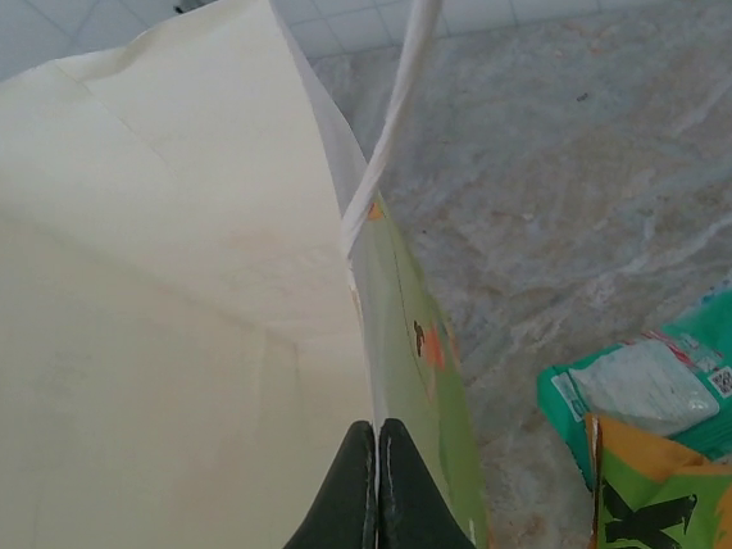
- larger camera distance point (51, 393) or point (658, 362): Point (658, 362)
- depth at point (642, 341): 0.298 metres
- depth at point (490, 13): 0.505 metres
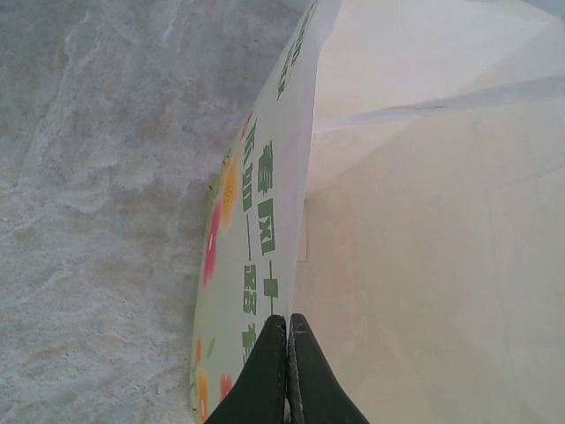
- larger camera distance point (363, 322) or point (433, 256): Point (363, 322)
- depth at point (92, 266): 0.299 metres
- depth at point (403, 302): 0.214 metres
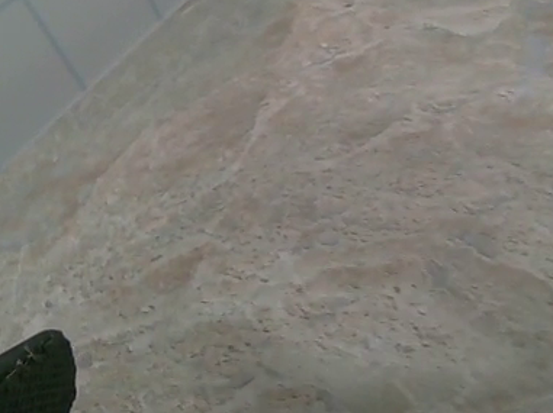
- depth at point (542, 173): 0.171 metres
- depth at point (485, 142): 0.184 metres
